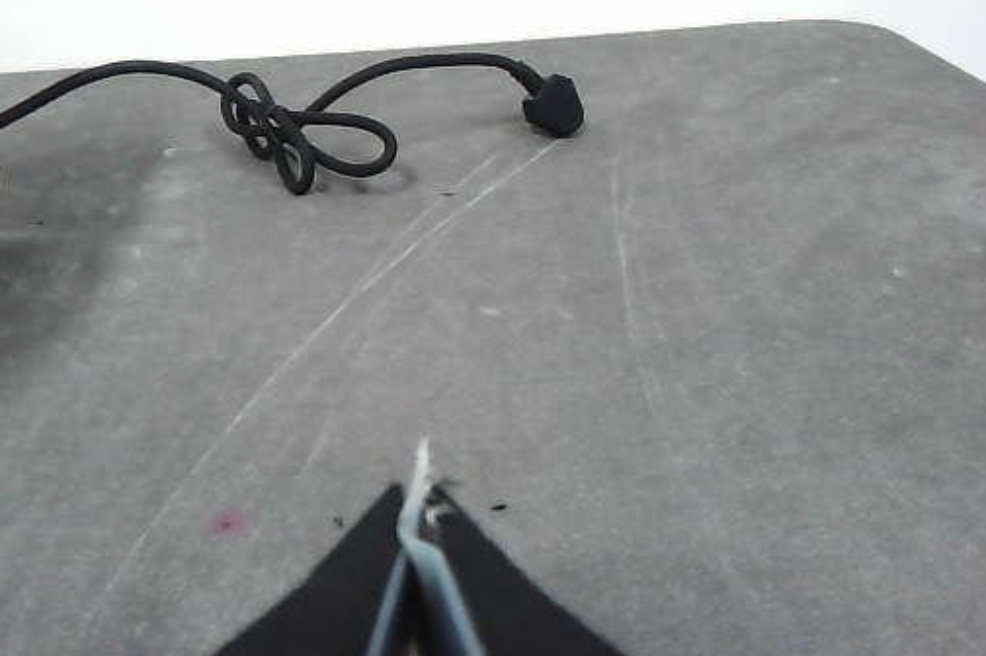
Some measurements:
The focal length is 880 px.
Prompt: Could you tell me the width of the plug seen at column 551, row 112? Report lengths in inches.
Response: Maybe 1.4 inches.

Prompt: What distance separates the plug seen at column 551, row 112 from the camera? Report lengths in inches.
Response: 21.1 inches or so.

